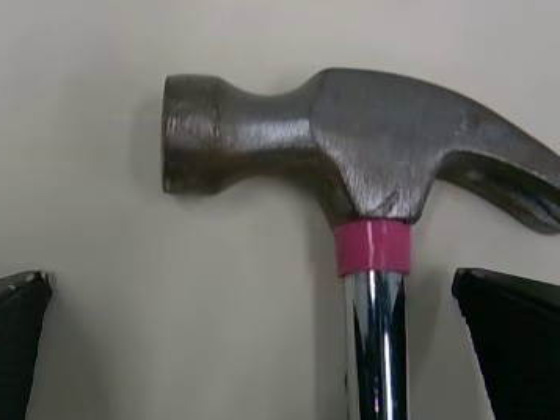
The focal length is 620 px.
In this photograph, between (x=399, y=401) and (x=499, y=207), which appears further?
(x=499, y=207)

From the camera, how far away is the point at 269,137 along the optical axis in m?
0.10

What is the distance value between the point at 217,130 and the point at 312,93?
17mm

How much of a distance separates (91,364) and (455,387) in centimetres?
6.2

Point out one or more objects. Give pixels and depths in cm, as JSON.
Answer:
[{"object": "hammer", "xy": [380, 159], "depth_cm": 10.4}]

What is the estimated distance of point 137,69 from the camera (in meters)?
0.11

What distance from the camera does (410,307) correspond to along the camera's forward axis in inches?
4.40

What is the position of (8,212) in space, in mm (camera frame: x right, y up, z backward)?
(-48, 0, -104)

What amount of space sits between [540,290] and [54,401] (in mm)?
76

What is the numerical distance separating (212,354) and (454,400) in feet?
0.14

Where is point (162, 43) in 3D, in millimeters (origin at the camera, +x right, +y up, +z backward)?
(-22, 31, -116)

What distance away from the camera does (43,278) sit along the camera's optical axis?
0.327 feet

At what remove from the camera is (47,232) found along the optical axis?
105 millimetres

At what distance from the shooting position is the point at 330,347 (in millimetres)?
107

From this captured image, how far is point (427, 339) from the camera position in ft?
0.36

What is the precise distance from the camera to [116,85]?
113 millimetres
